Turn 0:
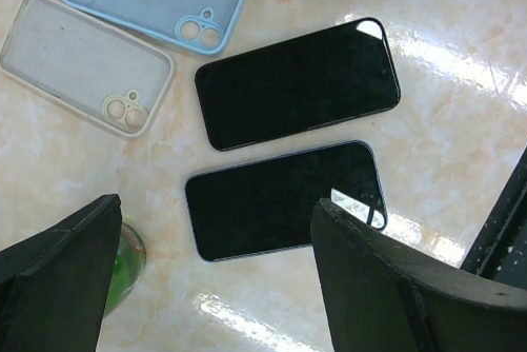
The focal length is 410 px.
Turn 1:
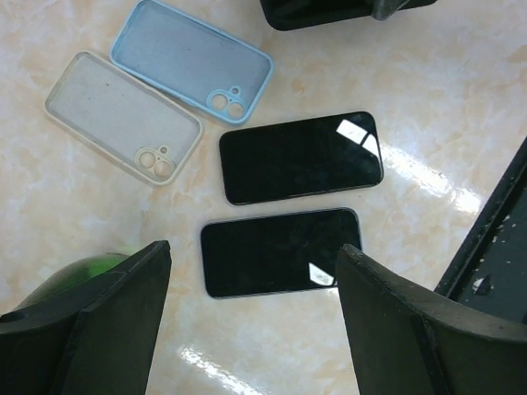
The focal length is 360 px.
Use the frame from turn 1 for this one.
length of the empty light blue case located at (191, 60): 154 millimetres
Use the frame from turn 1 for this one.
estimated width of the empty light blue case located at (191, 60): 80 millimetres
